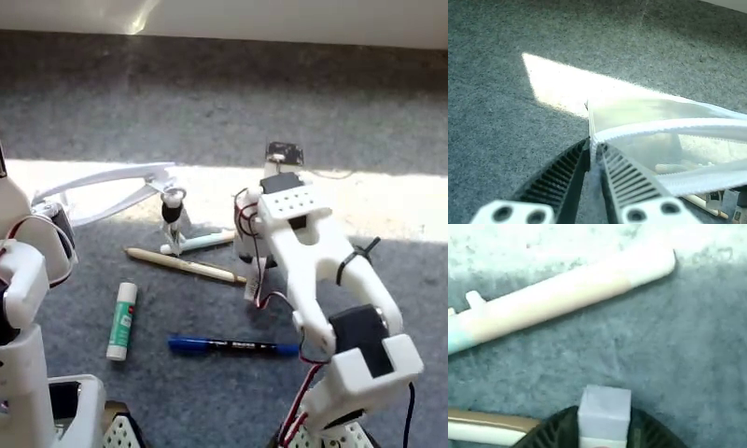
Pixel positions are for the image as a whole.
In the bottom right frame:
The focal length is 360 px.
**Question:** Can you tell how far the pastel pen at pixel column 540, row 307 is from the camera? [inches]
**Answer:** 4.7 inches

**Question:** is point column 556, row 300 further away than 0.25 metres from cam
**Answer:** Nope

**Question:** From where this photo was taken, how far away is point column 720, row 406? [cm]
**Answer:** 13.5 centimetres

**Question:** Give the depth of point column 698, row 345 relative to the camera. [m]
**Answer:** 0.127 metres

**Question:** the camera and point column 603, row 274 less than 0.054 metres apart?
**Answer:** Nope

